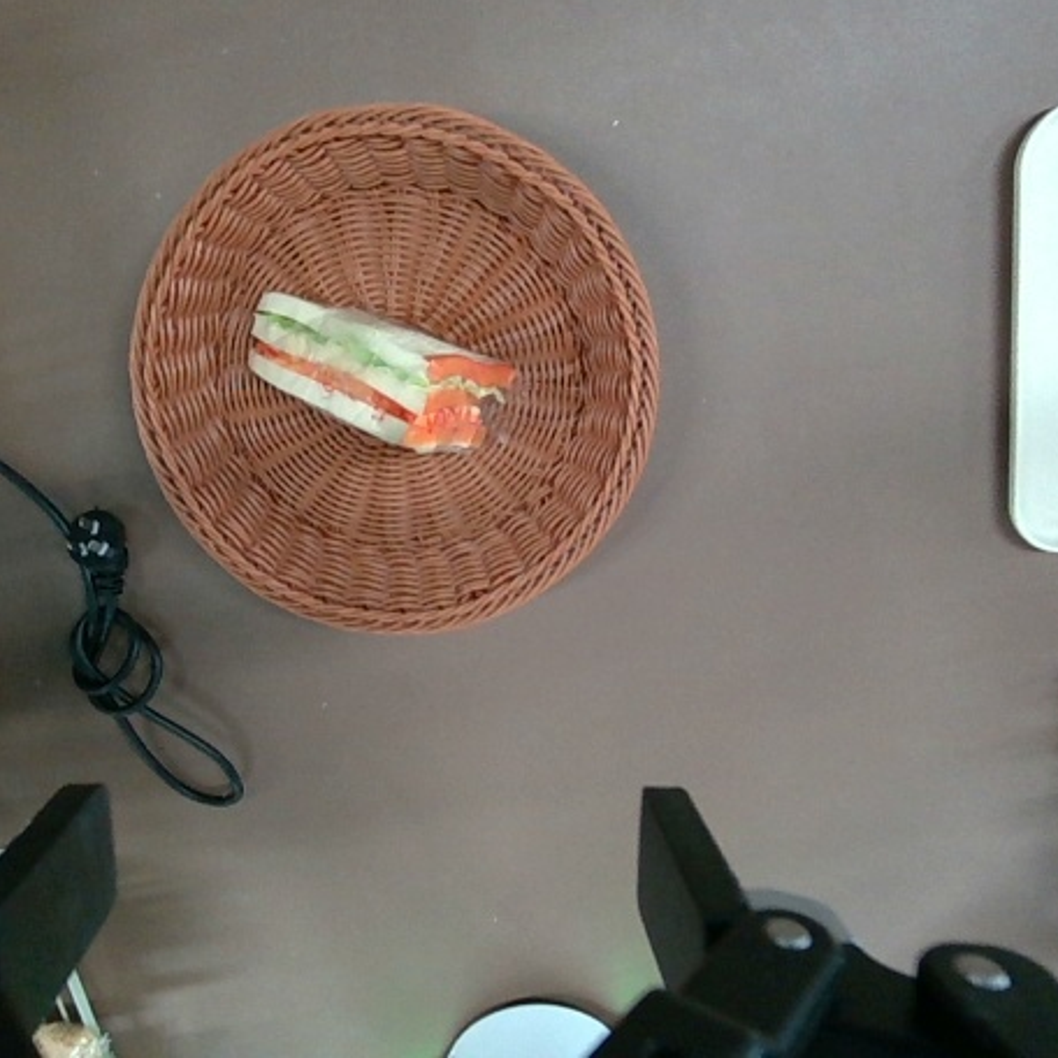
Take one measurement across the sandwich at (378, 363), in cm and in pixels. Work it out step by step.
True size ≈ 5.6 cm
Opposite edges: (354, 428), (393, 324)
Apparent size = sqrt((393 - 354)^2 + (428 - 324)^2) = 111 px
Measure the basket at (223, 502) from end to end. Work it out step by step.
True size ≈ 29.2 cm
Opposite edges: (131, 370), (657, 370)
Apparent size = 657 - 131 = 526 px
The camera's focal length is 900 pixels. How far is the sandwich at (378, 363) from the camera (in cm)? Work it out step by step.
Distance = focal length * true size / apparent size = 900 * 5.6 / 111 = 45.4 cm
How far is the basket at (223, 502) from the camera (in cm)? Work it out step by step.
Distance = focal length * true size / apparent size = 900 * 29.2 / 526 = 50.0 cm
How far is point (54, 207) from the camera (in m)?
0.53
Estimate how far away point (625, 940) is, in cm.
66.1
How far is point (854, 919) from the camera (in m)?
0.65
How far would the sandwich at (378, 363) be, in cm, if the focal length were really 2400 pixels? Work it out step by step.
Distance = focal length * true size / apparent size = 2400 * 5.6 / 111 = 121.1 cm
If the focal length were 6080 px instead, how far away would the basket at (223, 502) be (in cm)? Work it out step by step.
Distance = focal length * true size / apparent size = 6080 * 29.2 / 526 = 337.5 cm
